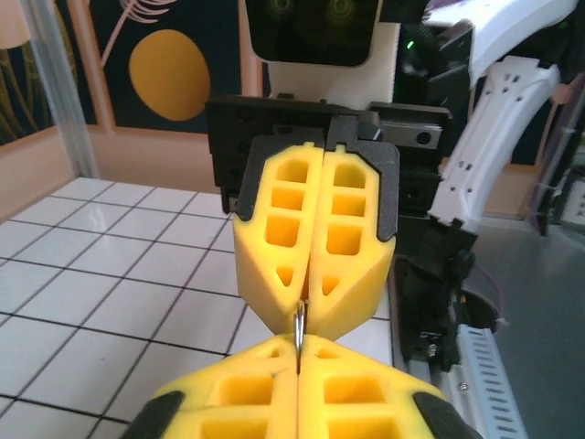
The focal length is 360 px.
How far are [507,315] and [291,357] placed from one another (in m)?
0.541

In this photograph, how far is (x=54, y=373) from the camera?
0.408m

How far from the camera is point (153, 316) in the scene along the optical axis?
485 mm

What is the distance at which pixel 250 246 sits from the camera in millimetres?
107

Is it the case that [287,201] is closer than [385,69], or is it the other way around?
[287,201]

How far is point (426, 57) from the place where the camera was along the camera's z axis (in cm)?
24.3

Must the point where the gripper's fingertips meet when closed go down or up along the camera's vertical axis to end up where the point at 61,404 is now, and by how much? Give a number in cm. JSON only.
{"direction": "down", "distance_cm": 15.9}

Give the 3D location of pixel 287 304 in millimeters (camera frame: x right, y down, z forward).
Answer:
(-1, 22, 98)

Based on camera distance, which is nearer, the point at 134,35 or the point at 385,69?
the point at 385,69

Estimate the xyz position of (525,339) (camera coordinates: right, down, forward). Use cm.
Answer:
(30.9, 15.6, 47.2)

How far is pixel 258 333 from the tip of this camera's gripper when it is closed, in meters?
0.393

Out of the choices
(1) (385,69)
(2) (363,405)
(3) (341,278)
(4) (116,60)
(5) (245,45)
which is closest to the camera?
(2) (363,405)

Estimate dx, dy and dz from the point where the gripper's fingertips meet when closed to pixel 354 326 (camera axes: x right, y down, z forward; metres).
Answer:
(0.019, -0.001, 0.020)

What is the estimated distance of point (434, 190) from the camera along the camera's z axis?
0.518ft

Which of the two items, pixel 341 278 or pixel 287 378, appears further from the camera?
pixel 341 278

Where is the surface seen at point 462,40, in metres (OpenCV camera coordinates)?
(0.120, -0.127, 0.251)

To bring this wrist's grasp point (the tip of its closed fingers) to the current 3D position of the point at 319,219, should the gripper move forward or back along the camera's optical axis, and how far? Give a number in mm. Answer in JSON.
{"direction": "forward", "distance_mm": 19}

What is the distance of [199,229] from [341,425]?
63.7 cm

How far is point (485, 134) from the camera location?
40.3 cm

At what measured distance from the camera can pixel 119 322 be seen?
0.475 m

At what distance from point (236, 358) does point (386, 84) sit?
0.400ft

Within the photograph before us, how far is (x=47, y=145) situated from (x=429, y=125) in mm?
891

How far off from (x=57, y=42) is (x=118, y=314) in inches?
24.03

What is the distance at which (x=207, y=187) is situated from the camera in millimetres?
857

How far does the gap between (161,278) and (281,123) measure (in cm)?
46.8

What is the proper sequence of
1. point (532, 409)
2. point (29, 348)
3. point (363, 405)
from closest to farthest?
point (363, 405)
point (532, 409)
point (29, 348)

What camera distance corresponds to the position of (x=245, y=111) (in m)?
0.146
